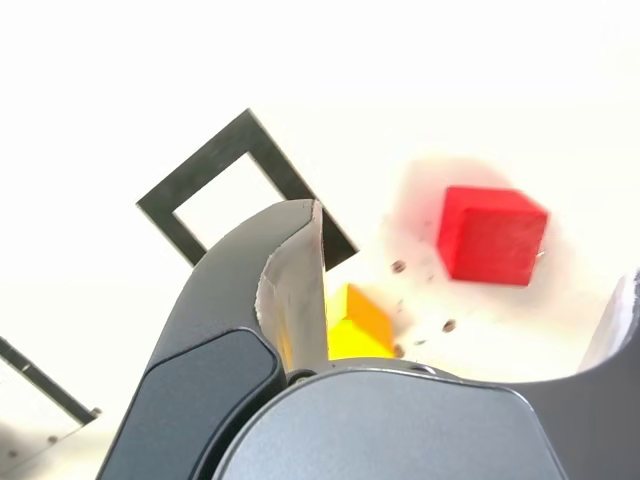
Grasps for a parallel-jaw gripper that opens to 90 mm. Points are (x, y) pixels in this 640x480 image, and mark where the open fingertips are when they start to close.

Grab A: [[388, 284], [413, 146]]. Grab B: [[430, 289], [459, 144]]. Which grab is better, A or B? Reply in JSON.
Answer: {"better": "B", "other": "misses"}

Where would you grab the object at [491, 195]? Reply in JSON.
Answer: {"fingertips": [[413, 262], [555, 184]]}

